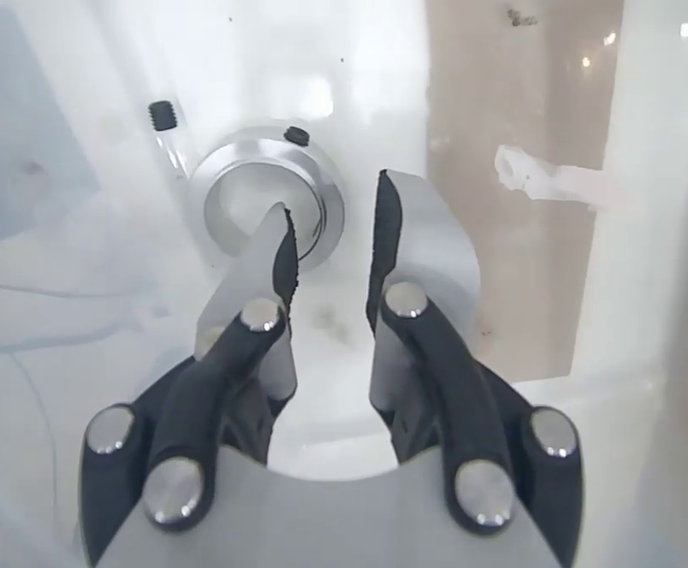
Is it more than 6 centimetres from the camera to the small black screw at <161, 115>? (Y/N)
Answer:
Y.
Tell me how far into the scene the silver metal collar at <236, 177> sits, measured from the camera. (Unit: cm)
Answer:
13.1
How far is it from the small black screw at <161, 115> over to the silver metal collar at <236, 177>, in cm?
Answer:
3.0
What's the distance to the point at <56, 275> from the camera position, in cm?
Answer:
15.0
how much farther is the point at <460, 144> compared to the point at <382, 387>
(Unit: cm)
Answer:
3.0
closer one? the point at <424, 297> / the point at <228, 131>
Answer:
point at <424, 297>
